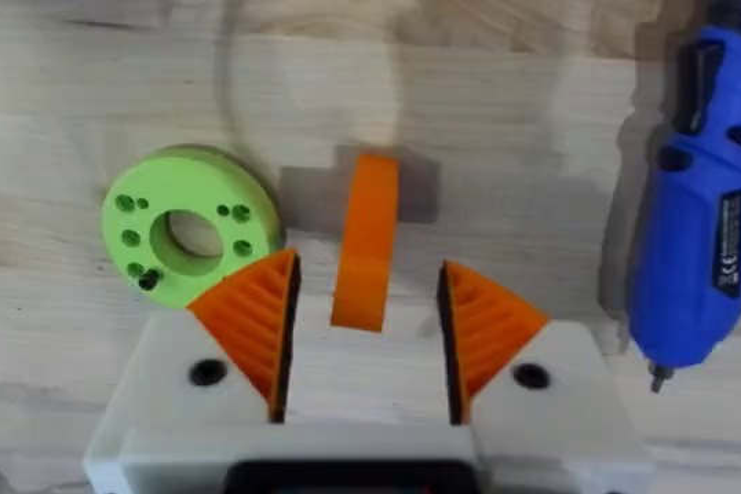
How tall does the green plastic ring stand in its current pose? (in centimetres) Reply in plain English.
It's 2.4 centimetres tall.
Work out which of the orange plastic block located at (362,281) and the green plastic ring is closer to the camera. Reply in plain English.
That would be the orange plastic block.
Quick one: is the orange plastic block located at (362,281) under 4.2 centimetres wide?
Yes
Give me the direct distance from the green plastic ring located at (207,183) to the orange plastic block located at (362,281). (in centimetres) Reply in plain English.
9.8 centimetres
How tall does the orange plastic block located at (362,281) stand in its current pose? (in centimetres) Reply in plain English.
Its top is 8.8 centimetres up.
